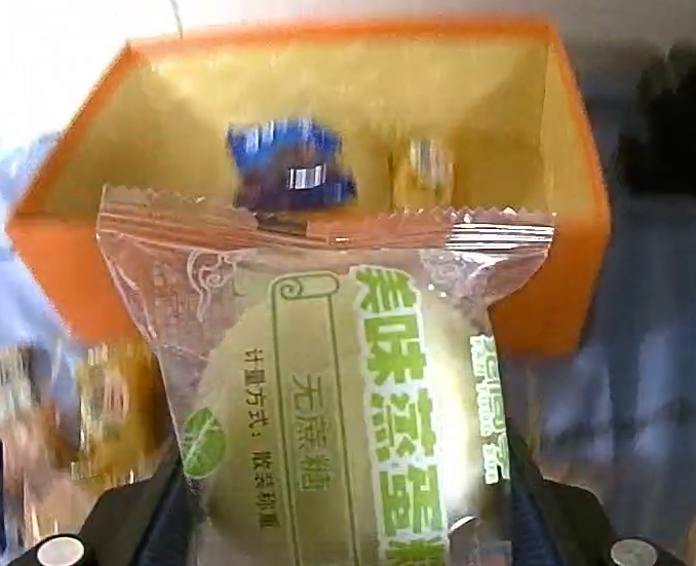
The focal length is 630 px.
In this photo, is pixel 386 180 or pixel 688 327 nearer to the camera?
pixel 688 327

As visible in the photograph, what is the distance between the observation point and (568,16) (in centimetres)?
45.1

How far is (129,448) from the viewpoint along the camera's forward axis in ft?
1.077

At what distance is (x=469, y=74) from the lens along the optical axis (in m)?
0.462

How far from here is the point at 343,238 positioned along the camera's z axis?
113mm

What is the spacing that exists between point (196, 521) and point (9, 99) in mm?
646

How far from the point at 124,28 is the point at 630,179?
45.3 centimetres

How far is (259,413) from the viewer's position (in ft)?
0.324

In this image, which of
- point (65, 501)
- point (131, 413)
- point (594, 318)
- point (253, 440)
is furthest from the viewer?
point (594, 318)

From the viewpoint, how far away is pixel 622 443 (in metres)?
0.329

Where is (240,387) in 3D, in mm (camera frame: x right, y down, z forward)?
(-17, 17, 101)

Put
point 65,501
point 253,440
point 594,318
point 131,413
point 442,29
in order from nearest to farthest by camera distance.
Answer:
point 253,440
point 65,501
point 131,413
point 594,318
point 442,29

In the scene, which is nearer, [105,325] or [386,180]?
[105,325]

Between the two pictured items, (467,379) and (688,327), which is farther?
(688,327)

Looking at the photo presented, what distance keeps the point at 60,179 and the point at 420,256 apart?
1.130 ft

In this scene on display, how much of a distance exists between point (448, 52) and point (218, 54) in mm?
180

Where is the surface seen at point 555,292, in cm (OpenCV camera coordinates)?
(11.0, 0.5, 32.3)

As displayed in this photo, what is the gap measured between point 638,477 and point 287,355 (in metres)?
0.290

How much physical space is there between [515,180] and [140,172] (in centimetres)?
29.4

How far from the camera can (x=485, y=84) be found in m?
0.467

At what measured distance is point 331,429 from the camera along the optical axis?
97 millimetres

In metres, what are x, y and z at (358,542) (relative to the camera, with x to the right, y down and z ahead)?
(0.002, 0.042, 0.096)

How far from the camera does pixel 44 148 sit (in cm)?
58.8
